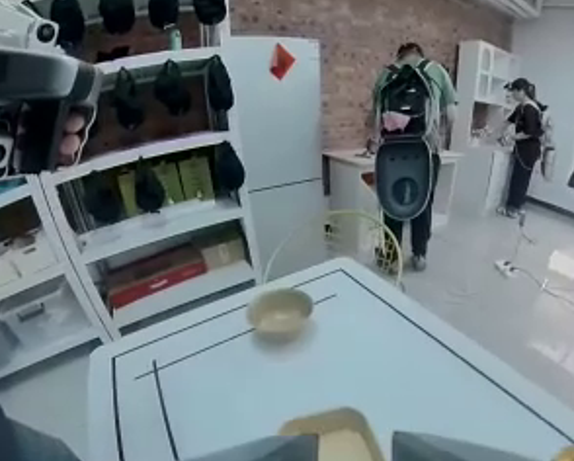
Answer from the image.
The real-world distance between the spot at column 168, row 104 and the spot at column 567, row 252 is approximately 325 centimeters.
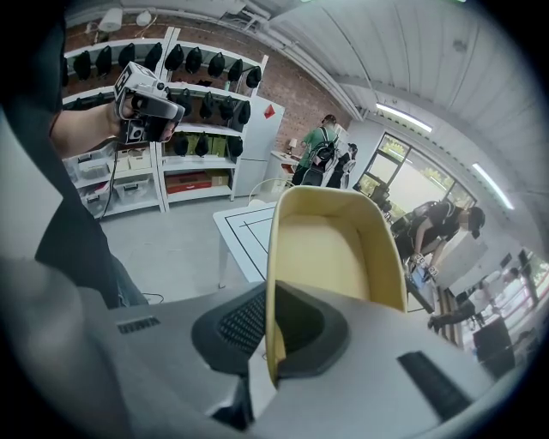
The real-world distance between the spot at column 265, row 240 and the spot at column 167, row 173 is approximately 199 centimeters.
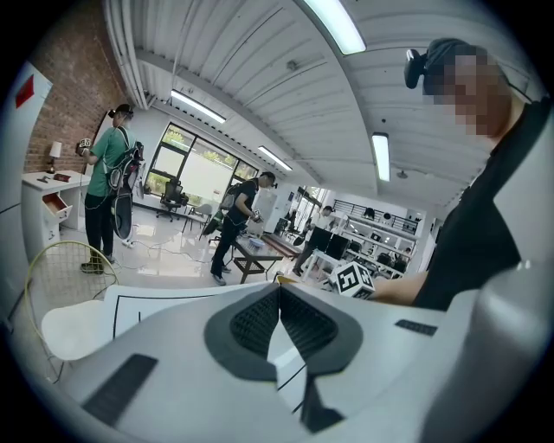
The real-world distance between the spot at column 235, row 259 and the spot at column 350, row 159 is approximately 289 centimeters.
